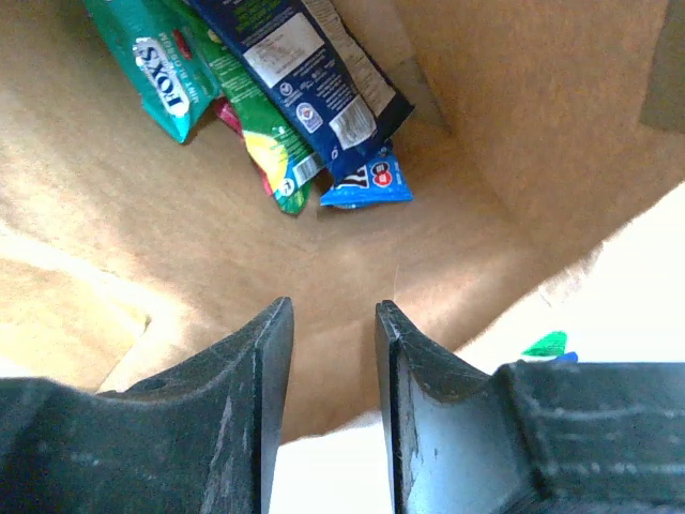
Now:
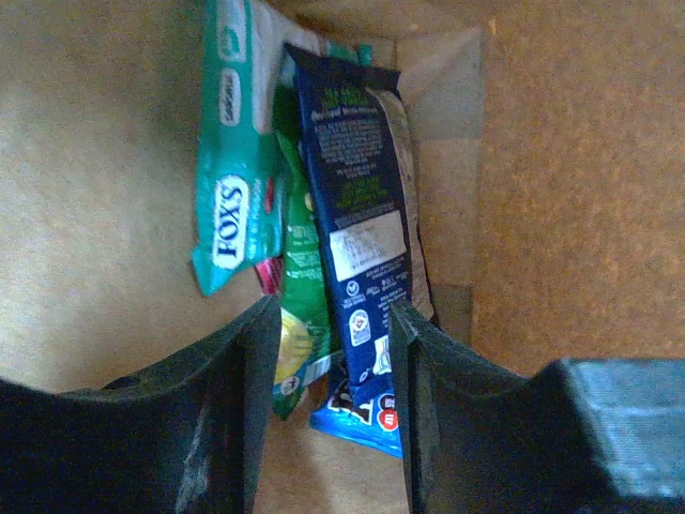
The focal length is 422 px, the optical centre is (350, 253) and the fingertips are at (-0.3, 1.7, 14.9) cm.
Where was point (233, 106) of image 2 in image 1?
out of view
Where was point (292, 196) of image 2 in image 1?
[197, 36]
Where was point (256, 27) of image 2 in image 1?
out of view
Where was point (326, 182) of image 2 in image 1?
[218, 14]
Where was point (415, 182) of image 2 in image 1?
out of view
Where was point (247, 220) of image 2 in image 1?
[173, 69]
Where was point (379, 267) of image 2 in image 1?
[303, 64]
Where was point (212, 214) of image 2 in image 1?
[146, 77]
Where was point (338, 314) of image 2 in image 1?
[286, 113]
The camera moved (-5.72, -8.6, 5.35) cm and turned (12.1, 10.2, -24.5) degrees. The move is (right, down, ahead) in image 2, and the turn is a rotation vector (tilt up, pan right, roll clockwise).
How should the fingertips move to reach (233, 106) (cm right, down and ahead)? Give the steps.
In image 1: out of view, so can't triangulate
Depth by eye ≈ 18.5 cm
Right of the camera = (x - centre x) × depth / focal length = (233 - 350) × 18.5 / 422 = -5.1 cm
Down from the camera = (y - centre y) × depth / focal length = (106 - 253) × 18.5 / 422 = -6.4 cm
Offset = (right, down, depth) - fingertips = (-5.1, -6.4, 18.5) - (-0.3, 1.7, 14.9) = (-4.8, -8.1, 3.6) cm
Would the fingertips close on that exact spot? no
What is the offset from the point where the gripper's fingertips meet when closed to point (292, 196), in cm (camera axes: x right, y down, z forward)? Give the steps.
In image 1: (197, 36)
Lens distortion: small
Corrected for the turn = (197, 36) rotated by (-12.1, -10.2, 24.5) degrees = (213, 72)
Disparity in y = 72 - 196 = -124 px
Pixels from centre = 72 - 253 = -181 px
Depth = (focal length × move down - pixels from centre × move ahead) / disparity = (422 × (-8.6) - (-181) × 5.35) / (-124) = (-3629.2 - (-968.35)) / (-124) = -2660.85 / (-124) = 21.5 cm
Right of the camera = (x - centre x) × depth / focal length = (292 - 350) × 21.5 / 422 = -3.0 cm
Down from the camera = (y - centre y) × depth / focal length = (196 - 253) × 21.5 / 422 = -2.9 cm
Offset = (right, down, depth) - fingertips = (-3.0, -2.9, 21.5) - (-0.3, 1.7, 14.9) = (-2.7, -4.6, 6.6) cm
Would the fingertips close on that exact spot? no
